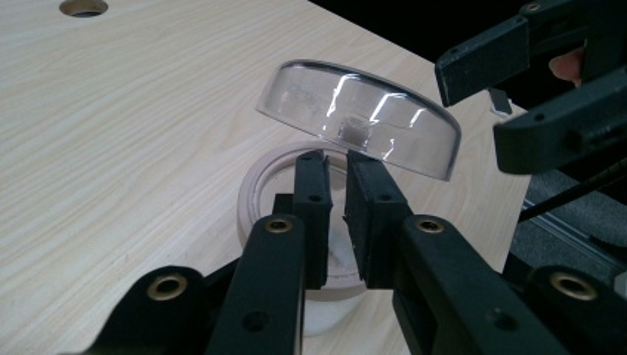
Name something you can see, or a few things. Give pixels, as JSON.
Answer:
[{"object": "clear domed plastic lid", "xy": [360, 116]}]

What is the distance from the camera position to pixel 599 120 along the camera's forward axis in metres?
0.095

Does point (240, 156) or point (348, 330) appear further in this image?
point (240, 156)

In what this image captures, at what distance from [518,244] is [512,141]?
116.7cm

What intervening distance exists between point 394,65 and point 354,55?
5.3 cm

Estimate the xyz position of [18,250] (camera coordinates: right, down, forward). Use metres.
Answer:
(-0.186, 0.046, 0.201)

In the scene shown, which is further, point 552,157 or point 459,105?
point 459,105

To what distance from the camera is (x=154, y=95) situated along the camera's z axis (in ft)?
1.000

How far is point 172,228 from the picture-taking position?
227mm

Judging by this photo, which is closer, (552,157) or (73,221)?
(552,157)

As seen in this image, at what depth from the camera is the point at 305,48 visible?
400 mm

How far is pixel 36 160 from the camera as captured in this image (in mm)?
242

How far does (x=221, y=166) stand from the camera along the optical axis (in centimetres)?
26.8

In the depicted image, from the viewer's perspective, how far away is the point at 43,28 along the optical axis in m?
0.338

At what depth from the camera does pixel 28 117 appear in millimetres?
264

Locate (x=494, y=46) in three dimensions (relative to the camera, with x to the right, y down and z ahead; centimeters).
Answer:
(8.2, -5.9, 14.4)

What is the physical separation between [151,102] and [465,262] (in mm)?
310

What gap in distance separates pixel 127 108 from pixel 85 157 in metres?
0.061
